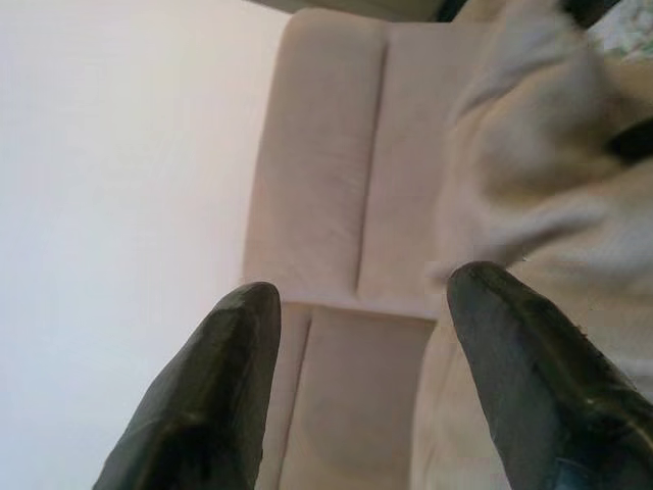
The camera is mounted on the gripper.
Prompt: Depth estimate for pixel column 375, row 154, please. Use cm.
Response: Approximately 81.2 cm.

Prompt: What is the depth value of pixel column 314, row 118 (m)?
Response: Close to 0.821 m.

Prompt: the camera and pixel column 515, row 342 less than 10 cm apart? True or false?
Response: True.

